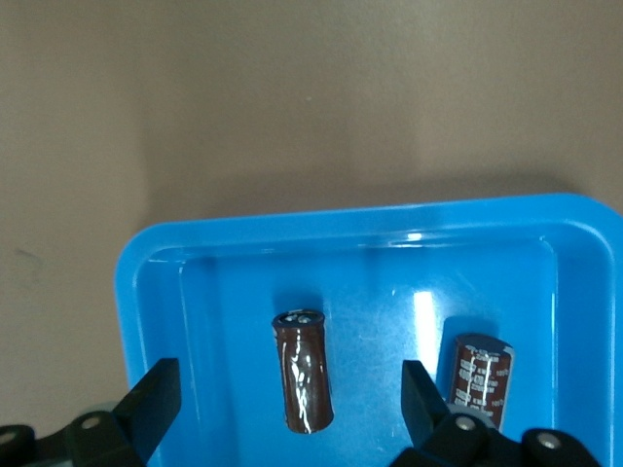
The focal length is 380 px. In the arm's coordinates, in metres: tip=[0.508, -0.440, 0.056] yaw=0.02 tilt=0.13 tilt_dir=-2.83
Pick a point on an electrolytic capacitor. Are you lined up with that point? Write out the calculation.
Electrolytic capacitor: at (304, 370)
Going straight down, the gripper lands at: (303, 346)
Offset right in the image ≈ 0.000 m
Offset up in the image ≈ -0.013 m
Image right, in the arm's axes = (cos(yaw), sin(yaw)) = (cos(0.02), sin(0.02)) = (1.000, 0.020)
Image up, in the arm's axes = (-sin(yaw), cos(yaw)) = (-0.020, 1.000)
Move = offset right × image right + offset up × image up = 0.000 × (1.000, 0.020) + (-0.013) × (-0.020, 1.000) = (0.000, -0.013) m
New position = tip + move = (0.508, -0.440) + (0.000, -0.013) = (0.508, -0.453) m
Distance to move = √(0.000² + (-0.013)²) = 0.013 m
Lined up (within 0.02 m)? 0.013 < 0.02, so yes
